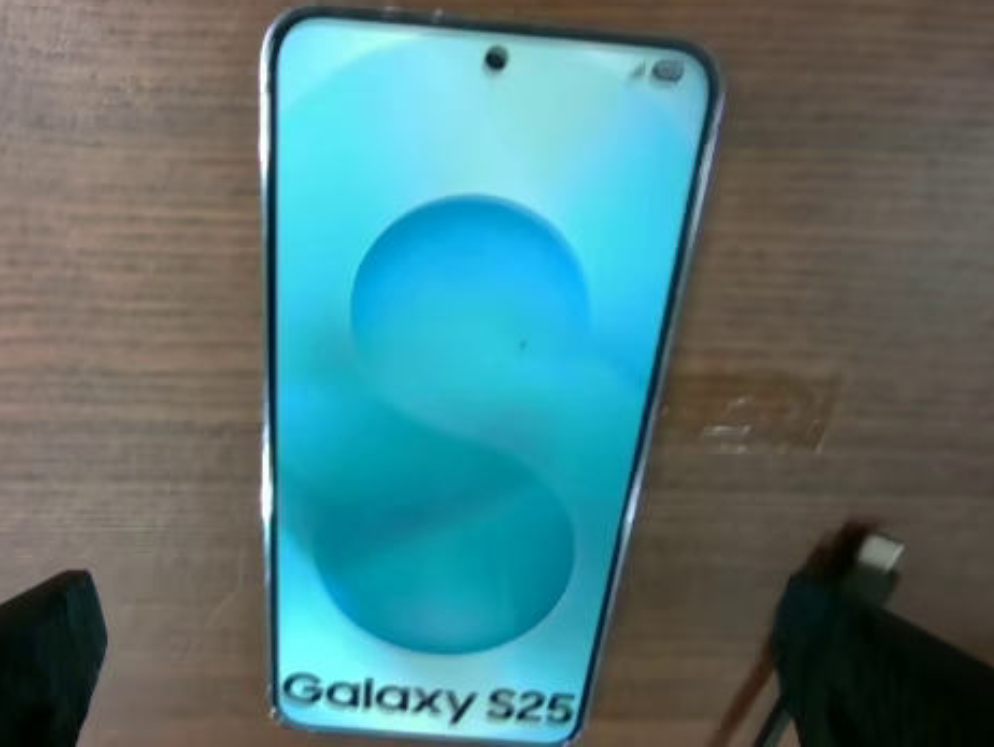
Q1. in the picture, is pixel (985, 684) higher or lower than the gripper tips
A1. Lower.

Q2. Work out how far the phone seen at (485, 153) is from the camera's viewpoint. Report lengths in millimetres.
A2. 110 millimetres.

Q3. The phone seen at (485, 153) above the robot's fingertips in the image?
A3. Yes.

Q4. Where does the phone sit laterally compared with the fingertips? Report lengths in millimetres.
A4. 7 millimetres right.

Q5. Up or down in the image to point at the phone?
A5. Up.

